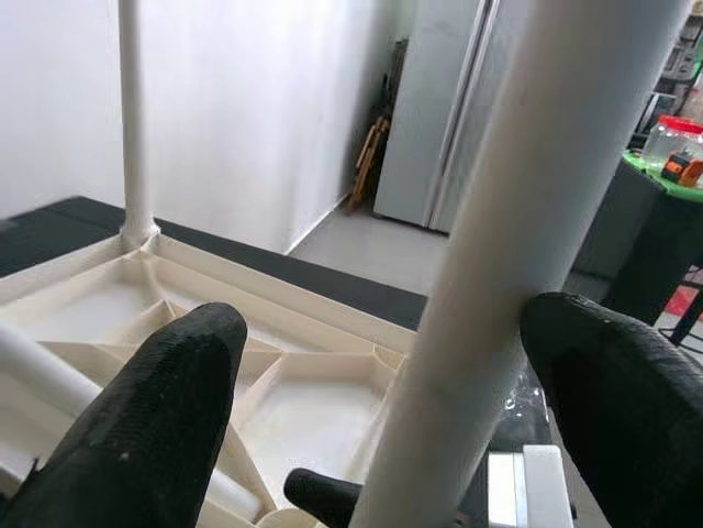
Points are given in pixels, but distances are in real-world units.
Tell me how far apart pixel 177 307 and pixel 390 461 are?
441 mm

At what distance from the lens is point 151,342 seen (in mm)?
75

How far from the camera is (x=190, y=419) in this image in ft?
0.225

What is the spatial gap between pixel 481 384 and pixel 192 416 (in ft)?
0.196

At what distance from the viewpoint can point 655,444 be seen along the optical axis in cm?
6.1

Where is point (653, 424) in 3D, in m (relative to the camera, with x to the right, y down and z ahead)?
(0.040, 0.022, 0.062)

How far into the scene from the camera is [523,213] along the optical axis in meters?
0.087

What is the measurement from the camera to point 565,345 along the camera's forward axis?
3.10 inches

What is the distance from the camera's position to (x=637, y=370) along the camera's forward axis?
0.214 feet

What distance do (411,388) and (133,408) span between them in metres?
0.062

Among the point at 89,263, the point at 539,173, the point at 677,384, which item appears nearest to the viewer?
the point at 677,384

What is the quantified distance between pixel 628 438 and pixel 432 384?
0.137 ft

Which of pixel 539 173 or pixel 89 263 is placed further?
pixel 89 263

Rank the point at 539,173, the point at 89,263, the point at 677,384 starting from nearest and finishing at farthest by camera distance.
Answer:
the point at 677,384, the point at 539,173, the point at 89,263

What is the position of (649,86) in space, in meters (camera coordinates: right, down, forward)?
(0.053, -0.032, 0.081)

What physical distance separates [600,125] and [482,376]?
0.055m

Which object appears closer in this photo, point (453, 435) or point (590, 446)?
point (590, 446)

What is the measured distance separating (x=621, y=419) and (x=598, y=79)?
5.6cm

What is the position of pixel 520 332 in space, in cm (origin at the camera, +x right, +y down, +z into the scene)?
(3.4, 1.5, 9.5)

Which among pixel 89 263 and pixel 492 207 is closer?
pixel 492 207

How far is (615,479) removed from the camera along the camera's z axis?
68mm

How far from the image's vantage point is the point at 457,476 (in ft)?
0.351

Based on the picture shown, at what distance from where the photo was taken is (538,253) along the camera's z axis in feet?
0.292
